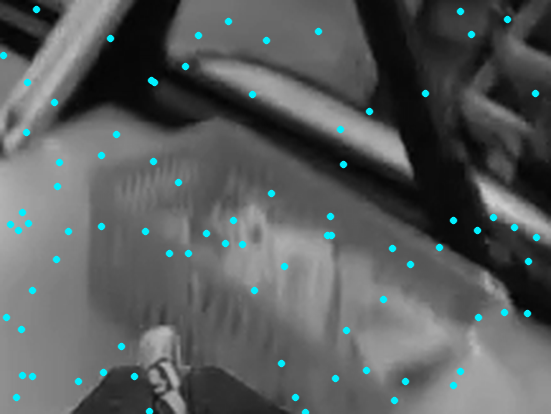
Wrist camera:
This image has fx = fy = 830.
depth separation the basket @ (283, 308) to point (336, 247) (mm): 55
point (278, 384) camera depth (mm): 305
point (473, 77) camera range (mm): 2241
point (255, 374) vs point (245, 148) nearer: point (255, 374)
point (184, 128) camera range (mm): 509
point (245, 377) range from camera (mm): 312
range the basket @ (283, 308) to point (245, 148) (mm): 124
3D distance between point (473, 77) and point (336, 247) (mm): 1972
